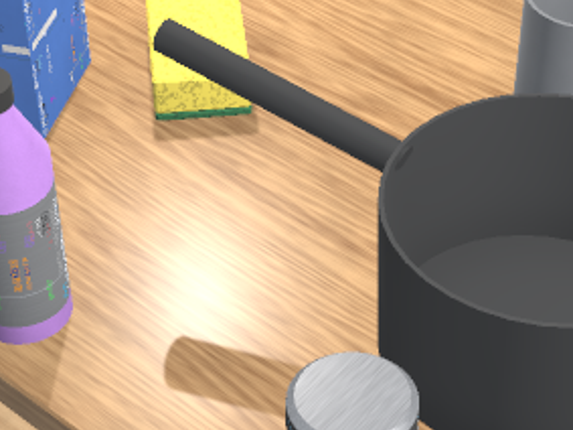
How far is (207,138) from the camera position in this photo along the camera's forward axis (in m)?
1.131

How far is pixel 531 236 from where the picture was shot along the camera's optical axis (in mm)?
1045

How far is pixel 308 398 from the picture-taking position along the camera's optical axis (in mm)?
783

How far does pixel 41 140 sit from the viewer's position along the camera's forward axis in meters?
0.921

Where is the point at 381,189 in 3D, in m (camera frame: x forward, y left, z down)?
(0.911, -0.054, -0.014)

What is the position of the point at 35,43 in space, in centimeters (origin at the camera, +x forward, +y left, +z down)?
(108.6, 16.9, -11.5)

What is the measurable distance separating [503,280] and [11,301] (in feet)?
1.009

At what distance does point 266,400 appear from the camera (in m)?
0.945

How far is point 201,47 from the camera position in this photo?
97.4 cm

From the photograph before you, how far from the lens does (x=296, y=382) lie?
79.1cm

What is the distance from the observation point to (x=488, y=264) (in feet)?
3.363

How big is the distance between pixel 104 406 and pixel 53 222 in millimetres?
113
